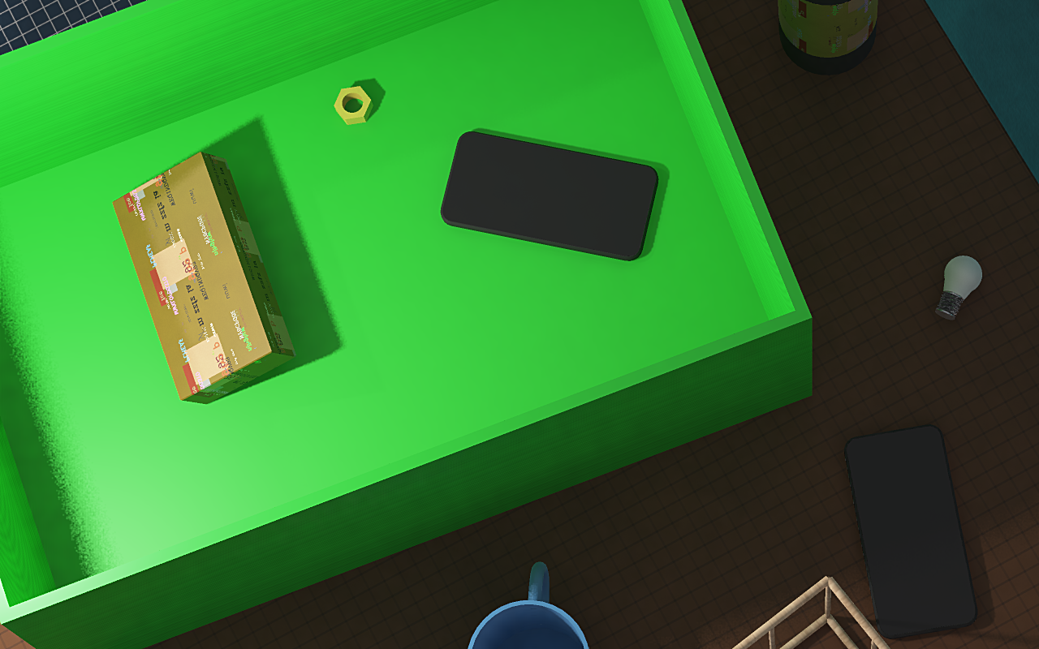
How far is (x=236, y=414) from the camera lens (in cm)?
241.9

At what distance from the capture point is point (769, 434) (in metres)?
2.38

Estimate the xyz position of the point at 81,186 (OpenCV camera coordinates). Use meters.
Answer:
(-0.346, -0.109, 2.481)

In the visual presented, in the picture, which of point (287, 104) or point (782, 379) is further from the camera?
point (287, 104)

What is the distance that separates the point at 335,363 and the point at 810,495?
0.38m

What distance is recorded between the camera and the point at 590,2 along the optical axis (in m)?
2.48

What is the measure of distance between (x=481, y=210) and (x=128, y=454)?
332 mm

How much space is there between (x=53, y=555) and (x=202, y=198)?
297 mm

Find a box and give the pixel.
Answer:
(203,278)

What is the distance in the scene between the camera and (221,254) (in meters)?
2.39

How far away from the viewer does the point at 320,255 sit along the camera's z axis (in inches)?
96.38

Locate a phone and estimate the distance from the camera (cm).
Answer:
(549, 195), 243.6 cm

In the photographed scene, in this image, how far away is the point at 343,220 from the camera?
245.4 cm

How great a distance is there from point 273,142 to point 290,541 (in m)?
0.38

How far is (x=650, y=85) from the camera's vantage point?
2461mm

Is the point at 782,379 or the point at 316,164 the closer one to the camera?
the point at 782,379

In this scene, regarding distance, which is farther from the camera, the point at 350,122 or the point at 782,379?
the point at 350,122

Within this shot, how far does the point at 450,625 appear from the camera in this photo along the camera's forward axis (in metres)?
2.36

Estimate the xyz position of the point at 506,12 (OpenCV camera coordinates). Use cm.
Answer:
(-1.1, -24.8, 248.9)
